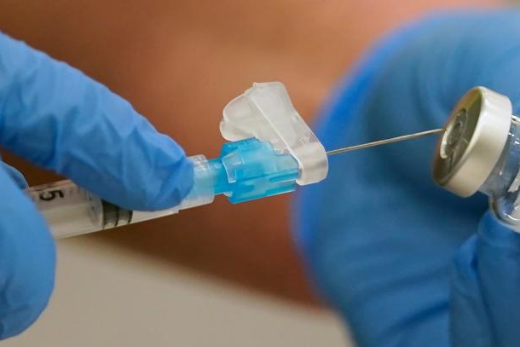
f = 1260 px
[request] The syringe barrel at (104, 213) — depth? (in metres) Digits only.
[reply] 0.229
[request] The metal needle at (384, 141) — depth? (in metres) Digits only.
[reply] 0.245
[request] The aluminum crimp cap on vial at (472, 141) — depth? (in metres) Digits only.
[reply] 0.221
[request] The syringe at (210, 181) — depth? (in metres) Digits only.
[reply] 0.229
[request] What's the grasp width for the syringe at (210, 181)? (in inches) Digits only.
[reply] 0.4
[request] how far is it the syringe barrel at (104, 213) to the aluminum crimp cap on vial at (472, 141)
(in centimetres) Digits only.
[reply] 6.8
